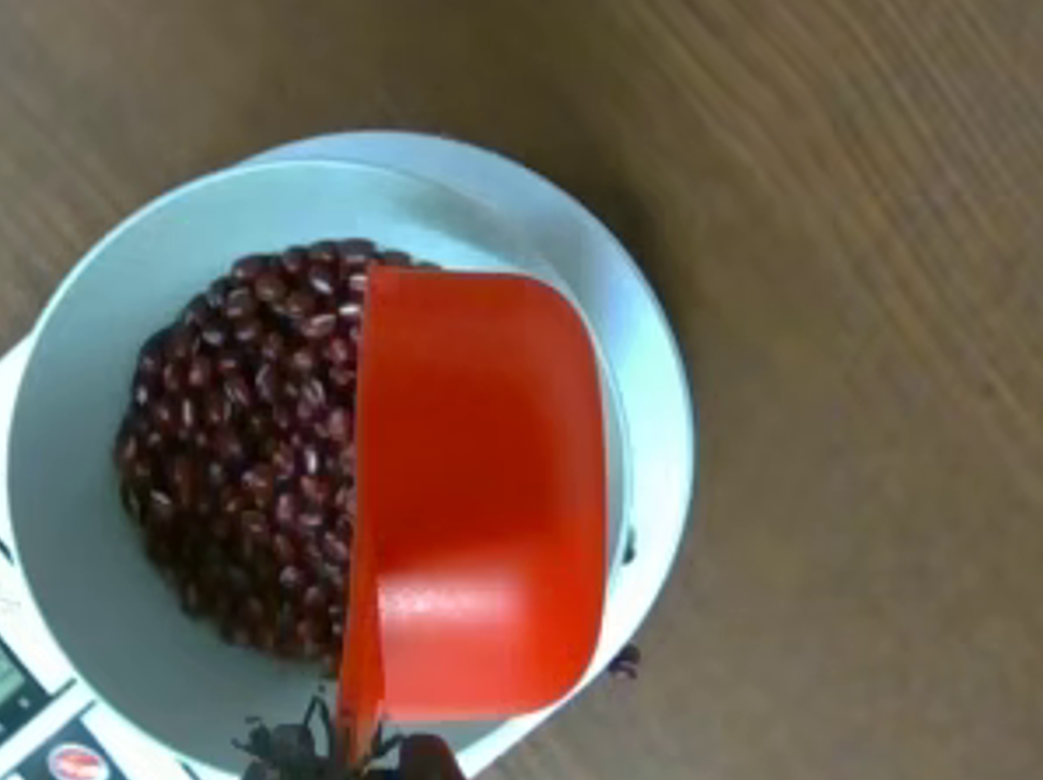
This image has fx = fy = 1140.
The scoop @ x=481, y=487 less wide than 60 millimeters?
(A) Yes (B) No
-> (A) Yes
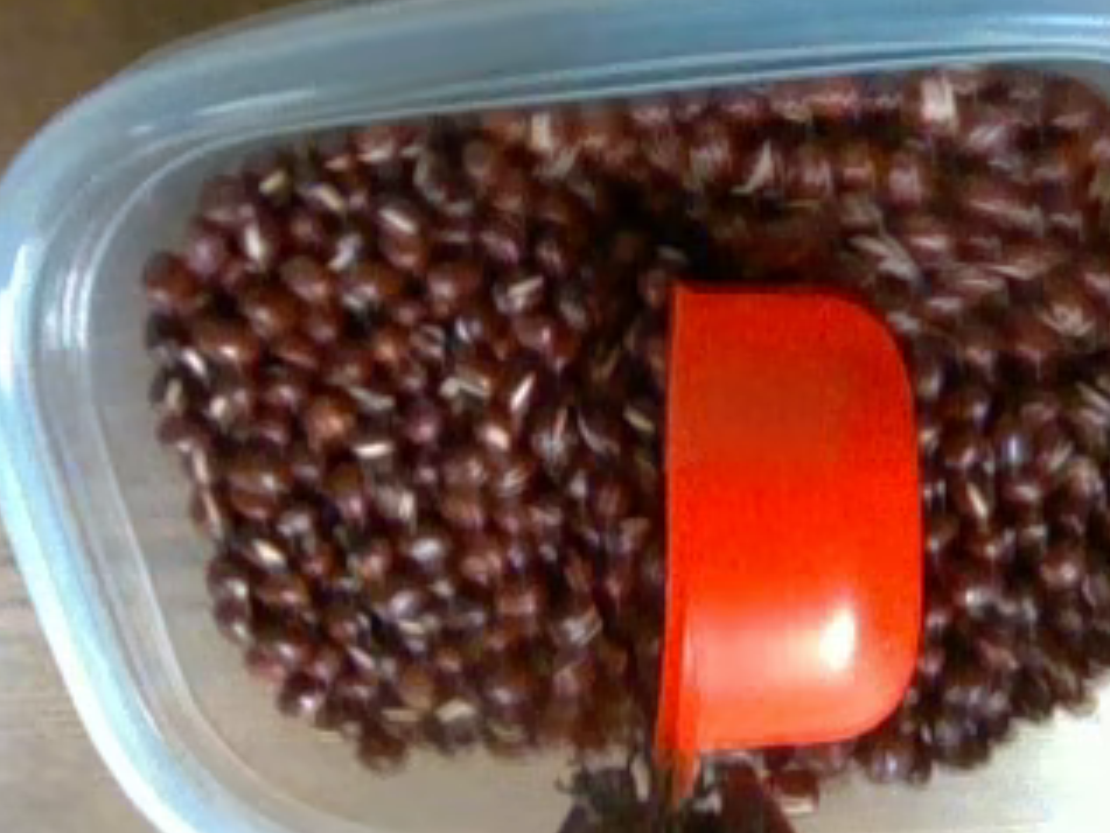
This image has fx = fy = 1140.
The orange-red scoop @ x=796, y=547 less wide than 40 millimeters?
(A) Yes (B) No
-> (A) Yes
